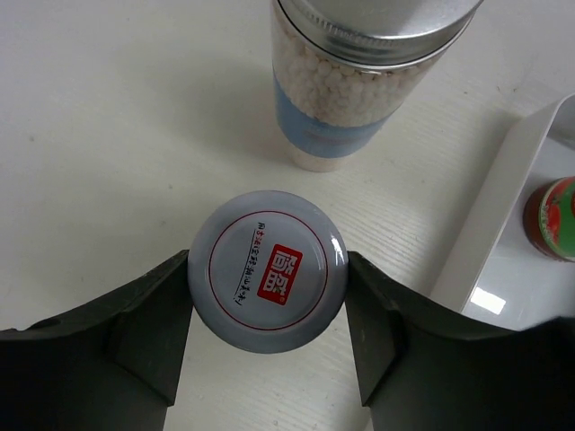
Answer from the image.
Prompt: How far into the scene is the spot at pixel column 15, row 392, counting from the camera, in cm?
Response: Close to 5.3cm.

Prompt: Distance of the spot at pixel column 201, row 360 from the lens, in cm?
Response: I'd estimate 21.9cm.

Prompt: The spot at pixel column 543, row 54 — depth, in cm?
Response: The spot at pixel column 543, row 54 sits about 23.6cm away.

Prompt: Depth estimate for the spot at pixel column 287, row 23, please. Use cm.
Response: It's about 9.4cm away.

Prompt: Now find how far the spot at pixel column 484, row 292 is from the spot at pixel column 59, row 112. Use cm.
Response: Roughly 30.2cm in a straight line.

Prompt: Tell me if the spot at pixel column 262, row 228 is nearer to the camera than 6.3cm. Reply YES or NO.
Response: NO.

